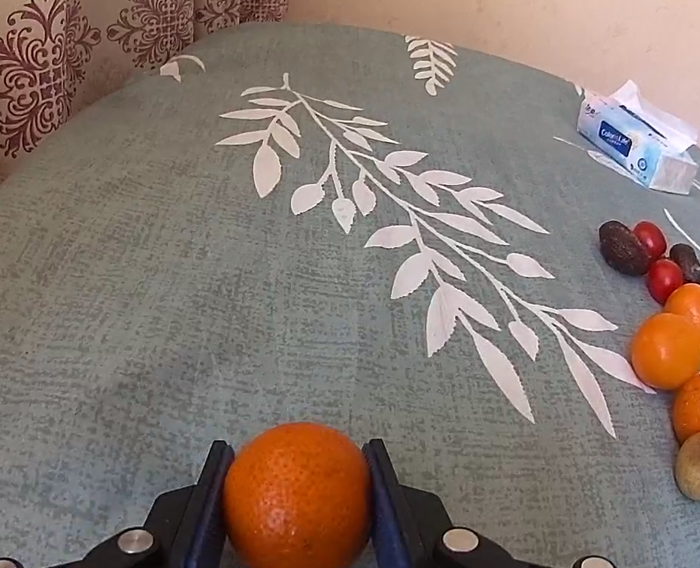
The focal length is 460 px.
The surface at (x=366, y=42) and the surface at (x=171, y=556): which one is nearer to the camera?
the surface at (x=171, y=556)
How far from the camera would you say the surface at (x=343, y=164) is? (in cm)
28.6 cm
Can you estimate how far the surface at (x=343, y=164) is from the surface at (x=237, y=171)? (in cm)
7.0 cm
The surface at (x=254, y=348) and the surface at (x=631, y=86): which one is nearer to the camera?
the surface at (x=254, y=348)
